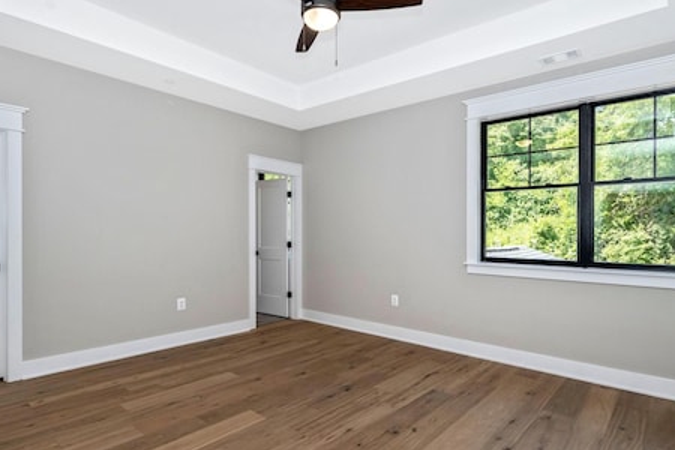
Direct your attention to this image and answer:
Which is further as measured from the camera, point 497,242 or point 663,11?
point 497,242

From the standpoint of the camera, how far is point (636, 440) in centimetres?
240

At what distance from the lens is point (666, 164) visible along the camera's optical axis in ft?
10.4

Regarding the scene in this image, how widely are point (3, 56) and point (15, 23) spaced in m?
0.57

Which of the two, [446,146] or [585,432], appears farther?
[446,146]

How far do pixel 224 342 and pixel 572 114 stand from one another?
4.14 metres

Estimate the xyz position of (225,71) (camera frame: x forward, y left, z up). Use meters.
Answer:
(4.19, 1.13, 1.54)

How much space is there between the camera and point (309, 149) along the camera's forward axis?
225 inches

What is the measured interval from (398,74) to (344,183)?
1621 millimetres

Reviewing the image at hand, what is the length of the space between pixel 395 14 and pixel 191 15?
5.43ft

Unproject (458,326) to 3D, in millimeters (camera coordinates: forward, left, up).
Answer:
(4163, -1257, -1065)

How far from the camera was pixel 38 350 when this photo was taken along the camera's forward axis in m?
3.39

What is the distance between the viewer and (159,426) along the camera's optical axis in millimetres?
2512

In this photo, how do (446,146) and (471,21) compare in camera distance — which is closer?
(471,21)

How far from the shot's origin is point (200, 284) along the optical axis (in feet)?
15.0

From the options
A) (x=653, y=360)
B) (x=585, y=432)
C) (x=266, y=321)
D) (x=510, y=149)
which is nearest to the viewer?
(x=585, y=432)

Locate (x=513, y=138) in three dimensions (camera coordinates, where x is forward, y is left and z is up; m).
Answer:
(3.97, -1.70, 0.82)

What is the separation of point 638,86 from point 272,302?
4.87 meters

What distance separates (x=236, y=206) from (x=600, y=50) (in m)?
3.87

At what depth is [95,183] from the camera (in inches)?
149

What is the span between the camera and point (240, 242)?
16.3 ft

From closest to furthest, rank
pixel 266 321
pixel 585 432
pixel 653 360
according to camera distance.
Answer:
pixel 585 432 → pixel 653 360 → pixel 266 321

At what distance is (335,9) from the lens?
249 cm
